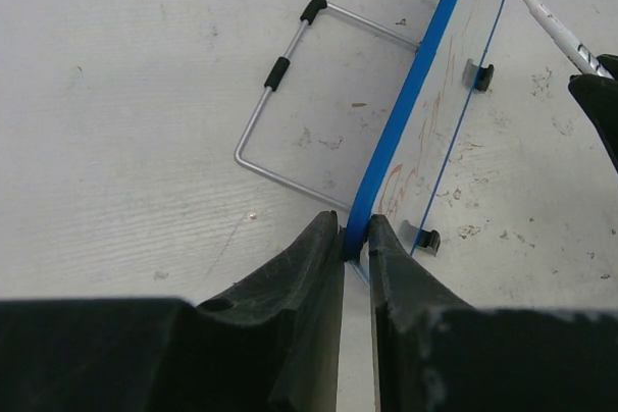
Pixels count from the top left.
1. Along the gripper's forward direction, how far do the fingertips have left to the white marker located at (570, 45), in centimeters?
12.2 cm
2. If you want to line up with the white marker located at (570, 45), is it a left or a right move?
right
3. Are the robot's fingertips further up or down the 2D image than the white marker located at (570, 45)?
down
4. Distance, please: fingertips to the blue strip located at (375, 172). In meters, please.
0.026 m
